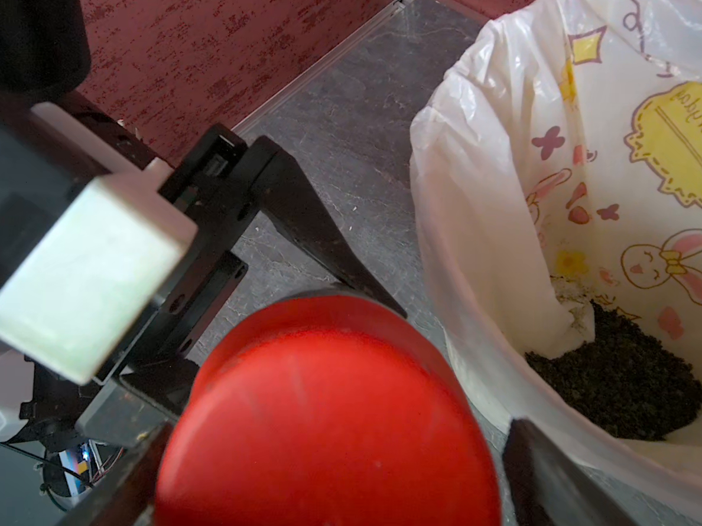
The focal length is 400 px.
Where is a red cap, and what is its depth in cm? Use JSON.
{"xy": [327, 470], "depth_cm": 7.1}
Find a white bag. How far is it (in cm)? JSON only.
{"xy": [638, 113], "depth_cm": 25.3}
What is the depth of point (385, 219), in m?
0.54
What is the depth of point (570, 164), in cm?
28.8
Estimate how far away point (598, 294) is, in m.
0.38
